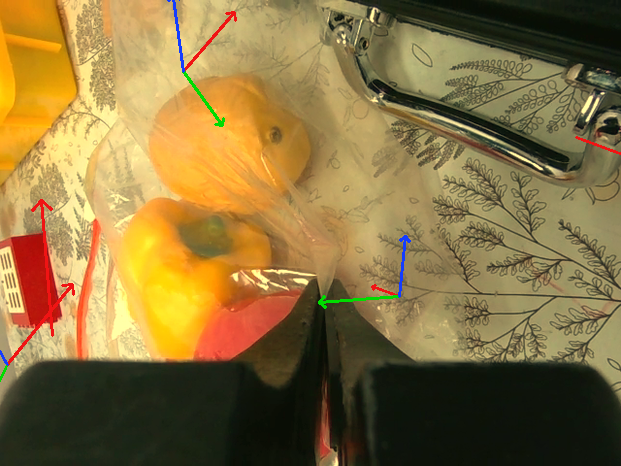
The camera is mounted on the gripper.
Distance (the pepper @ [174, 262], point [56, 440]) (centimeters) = 16.2
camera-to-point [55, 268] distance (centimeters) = 47.0
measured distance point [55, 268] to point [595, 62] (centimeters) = 51.5
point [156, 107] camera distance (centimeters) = 28.9
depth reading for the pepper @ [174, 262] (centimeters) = 18.8
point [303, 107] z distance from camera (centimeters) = 21.1
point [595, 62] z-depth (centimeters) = 10.1
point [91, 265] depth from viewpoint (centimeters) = 40.3
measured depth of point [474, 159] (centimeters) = 15.9
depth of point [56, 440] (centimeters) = 3.1
